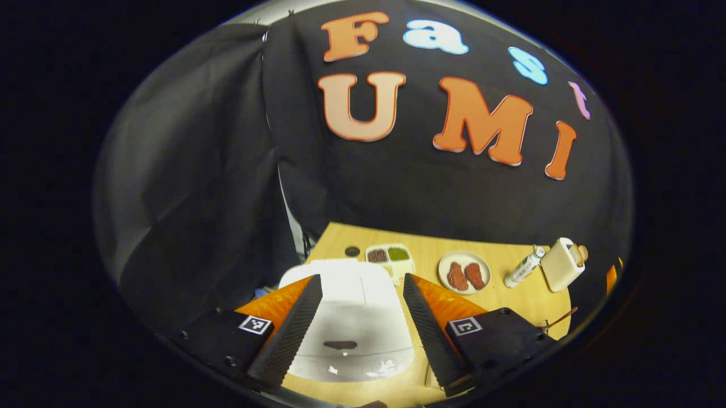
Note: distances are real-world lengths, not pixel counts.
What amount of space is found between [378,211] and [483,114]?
0.593 metres

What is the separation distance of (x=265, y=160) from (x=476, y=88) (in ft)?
3.098

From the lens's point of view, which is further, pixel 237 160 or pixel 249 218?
pixel 249 218

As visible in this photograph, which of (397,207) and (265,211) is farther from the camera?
(265,211)

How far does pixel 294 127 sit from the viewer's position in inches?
28.29

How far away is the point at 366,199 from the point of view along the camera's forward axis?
75.9 cm

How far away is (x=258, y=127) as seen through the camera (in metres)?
0.670

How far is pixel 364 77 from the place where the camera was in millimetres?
489

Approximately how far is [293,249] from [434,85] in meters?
1.335

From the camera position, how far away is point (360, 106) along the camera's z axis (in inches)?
22.21

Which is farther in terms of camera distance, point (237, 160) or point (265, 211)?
point (265, 211)

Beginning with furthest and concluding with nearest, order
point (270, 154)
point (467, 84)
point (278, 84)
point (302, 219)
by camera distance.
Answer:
point (302, 219), point (270, 154), point (278, 84), point (467, 84)

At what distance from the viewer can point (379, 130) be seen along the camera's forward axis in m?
0.590

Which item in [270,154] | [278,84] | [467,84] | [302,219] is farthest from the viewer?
[302,219]

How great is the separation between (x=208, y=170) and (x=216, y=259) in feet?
1.292

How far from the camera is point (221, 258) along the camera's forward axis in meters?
0.554

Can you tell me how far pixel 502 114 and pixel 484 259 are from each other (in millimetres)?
604

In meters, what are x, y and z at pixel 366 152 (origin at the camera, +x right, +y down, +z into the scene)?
(0.017, -0.224, 0.647)

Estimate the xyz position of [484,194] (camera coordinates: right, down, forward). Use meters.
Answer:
(0.438, -0.045, 0.542)

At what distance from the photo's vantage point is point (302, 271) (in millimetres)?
368

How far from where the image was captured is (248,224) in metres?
0.722

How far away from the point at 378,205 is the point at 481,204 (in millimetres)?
419

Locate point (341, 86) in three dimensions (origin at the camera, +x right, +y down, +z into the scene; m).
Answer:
(-0.079, -0.511, 0.540)
